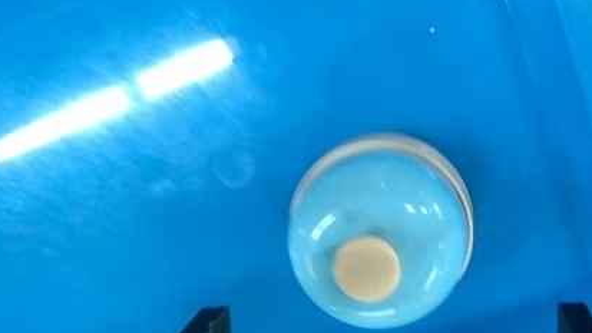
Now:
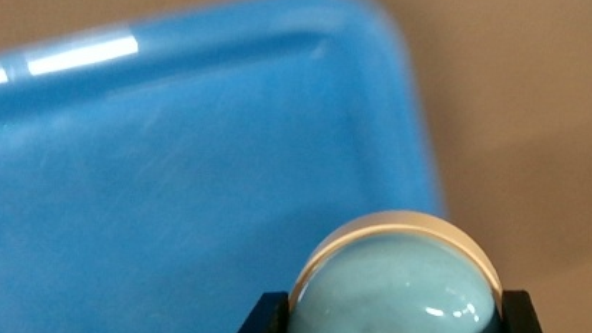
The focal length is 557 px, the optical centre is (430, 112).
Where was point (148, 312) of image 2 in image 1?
[224, 143]
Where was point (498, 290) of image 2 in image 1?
on the gripper
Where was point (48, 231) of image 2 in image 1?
[98, 49]
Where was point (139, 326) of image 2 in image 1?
[216, 163]
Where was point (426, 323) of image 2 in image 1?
moved
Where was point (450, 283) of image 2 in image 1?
moved
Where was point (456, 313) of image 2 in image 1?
moved
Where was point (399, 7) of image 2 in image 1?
out of view
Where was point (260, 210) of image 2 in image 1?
out of view
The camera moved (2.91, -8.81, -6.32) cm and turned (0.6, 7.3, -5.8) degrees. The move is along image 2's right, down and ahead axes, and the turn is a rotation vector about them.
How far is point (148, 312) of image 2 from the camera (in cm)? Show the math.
Same point in image 1: (224, 143)
Lens distortion: small
Corrected for the turn = (224, 143) rotated by (-0.6, -7.3, 5.8) degrees = (136, 125)
Disparity in y = 125 - 312 = -187 px
Pixels from centre = 125 - 112 = 13 px
Depth = (focal length * move down - pixels from centre * move ahead) / disparity = (557 * (-8.81) - 13 * (-6.32)) / (-187) = (-4907.17 - (-82.16)) / (-187) = -4825.01 / (-187) = 25.8 cm
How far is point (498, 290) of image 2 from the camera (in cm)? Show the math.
Same point in image 1: it moves with the camera, so can't triangulate
Estimated depth ~ 14.5 cm
